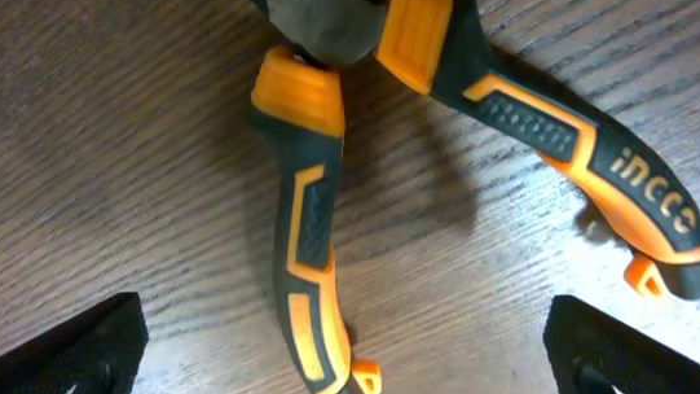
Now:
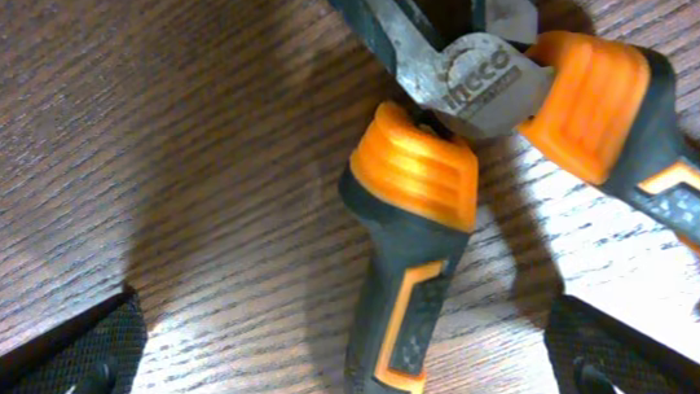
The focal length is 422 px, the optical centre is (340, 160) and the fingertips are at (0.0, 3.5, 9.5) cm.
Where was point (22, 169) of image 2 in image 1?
[12, 118]
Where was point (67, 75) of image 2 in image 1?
[41, 40]
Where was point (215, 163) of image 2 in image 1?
[159, 108]
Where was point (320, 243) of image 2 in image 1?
[249, 173]
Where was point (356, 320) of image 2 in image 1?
[276, 229]
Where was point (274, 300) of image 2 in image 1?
[219, 226]
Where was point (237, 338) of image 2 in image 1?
[192, 262]
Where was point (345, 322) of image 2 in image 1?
[272, 236]
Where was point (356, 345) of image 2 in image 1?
[277, 250]
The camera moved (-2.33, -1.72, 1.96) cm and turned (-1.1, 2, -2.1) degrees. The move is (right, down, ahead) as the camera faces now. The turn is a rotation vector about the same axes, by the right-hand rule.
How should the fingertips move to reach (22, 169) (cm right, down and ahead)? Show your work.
In image 1: (12, 118)
Lens distortion: small
Corrected for the turn = (12, 118) rotated by (1.1, -2, 2.1) degrees = (-11, 96)
Disparity in y = 96 - 169 = -73 px
Pixels from centre = 96 - 160 = -64 px
Depth = (focal length * move down - pixels from centre * move ahead) / disparity = (422 * (-1.72) - (-64) * 1.96) / (-73) = (-725.84 - (-125.44)) / (-73) = -600.4 / (-73) = 8.2 cm
Right of the camera = (x - centre x) * depth / focal length = (22 - 340) * 8.2 / 422 = -6.2 cm
Down from the camera = (y - centre y) * depth / focal length = (169 - 160) * 8.2 / 422 = 0.2 cm
Offset = (right, down, depth) - fingertips = (-6.2, 0.2, 8.2) - (0.0, 3.5, 9.5) = (-6.2, -3.3, -1.3) cm
If I closed now, would that point be between the fingertips? no
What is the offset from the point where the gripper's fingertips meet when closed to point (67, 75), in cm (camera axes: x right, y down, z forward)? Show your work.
In image 1: (41, 40)
Lens distortion: small
Corrected for the turn = (41, 40) rotated by (1.1, -2, 2.1) degrees = (21, 16)
Disparity in y = 16 - 75 = -59 px
Pixels from centre = 16 - 160 = -144 px
Depth = (focal length * move down - pixels from centre * move ahead) / disparity = (422 * (-1.72) - (-144) * 1.96) / (-59) = (-725.84 - (-282.24)) / (-59) = -443.6 / (-59) = 7.5 cm
Right of the camera = (x - centre x) * depth / focal length = (67 - 340) * 7.5 / 422 = -4.9 cm
Down from the camera = (y - centre y) * depth / focal length = (75 - 160) * 7.5 / 422 = -1.5 cm
Offset = (right, down, depth) - fingertips = (-4.9, -1.5, 7.5) - (0.0, 3.5, 9.5) = (-4.9, -5.0, -2.0) cm
If I closed now, would that point be between the fingertips? no
